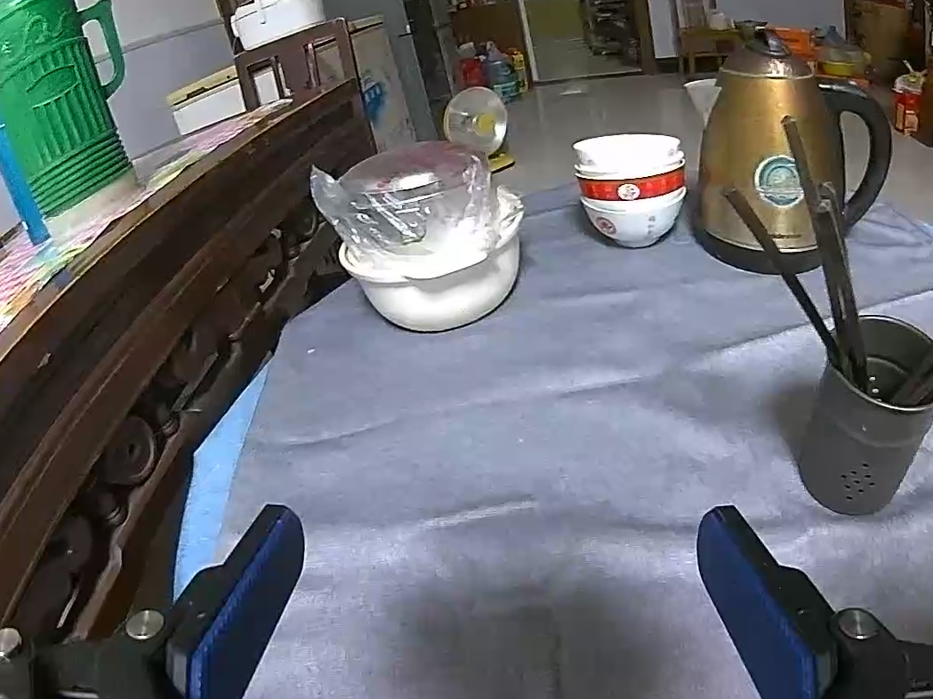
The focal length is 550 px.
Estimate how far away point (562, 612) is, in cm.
29.1
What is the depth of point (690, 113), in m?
3.012
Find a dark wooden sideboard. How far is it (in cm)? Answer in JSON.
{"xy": [52, 359], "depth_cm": 30.5}
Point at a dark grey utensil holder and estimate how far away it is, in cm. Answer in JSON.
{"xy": [870, 414], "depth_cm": 24.0}
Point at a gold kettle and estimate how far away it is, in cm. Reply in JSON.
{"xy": [774, 164], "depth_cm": 43.8}
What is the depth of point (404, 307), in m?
0.506
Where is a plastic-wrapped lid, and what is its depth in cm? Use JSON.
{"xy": [412, 196], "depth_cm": 44.5}
